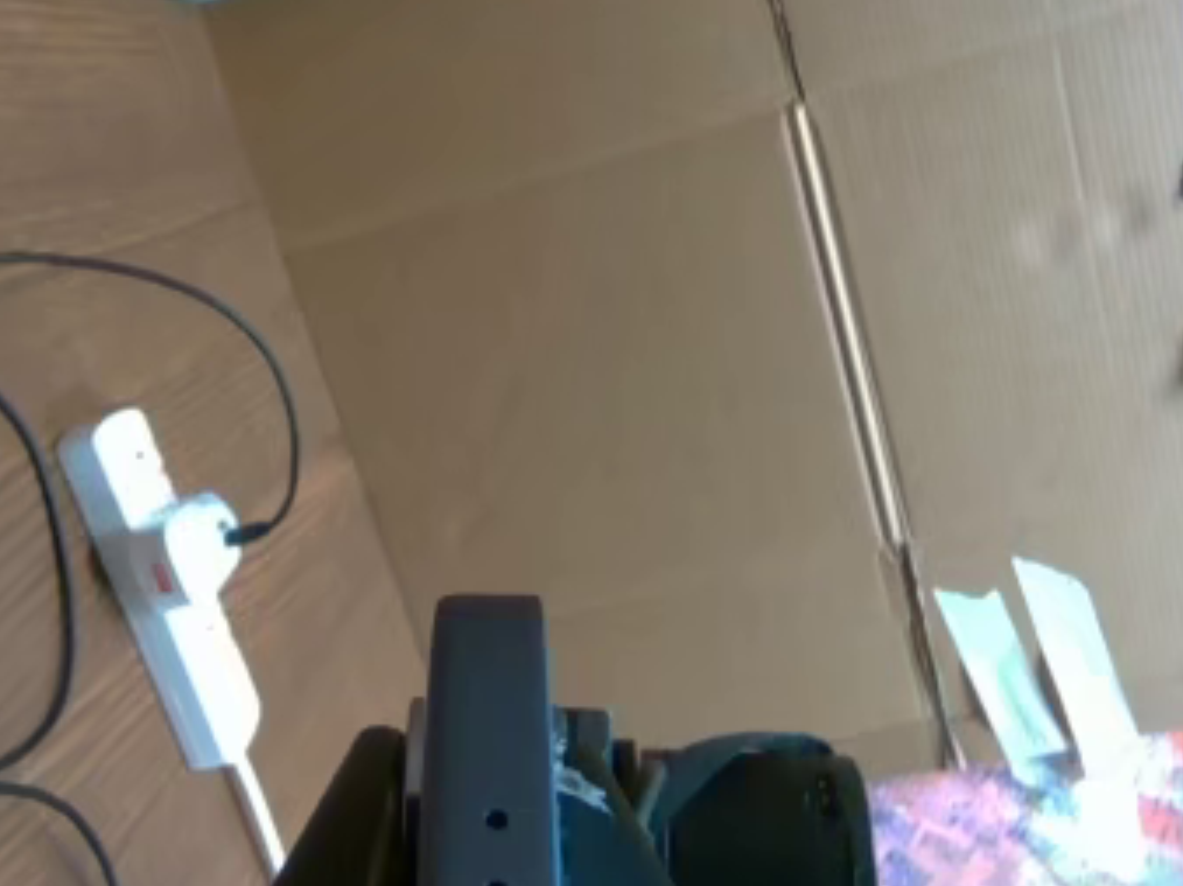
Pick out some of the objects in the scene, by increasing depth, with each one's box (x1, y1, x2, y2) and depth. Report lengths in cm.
- white power strip: [60, 410, 284, 872], 59.3 cm
- brown cardboard panel: [290, 116, 924, 739], 96.0 cm

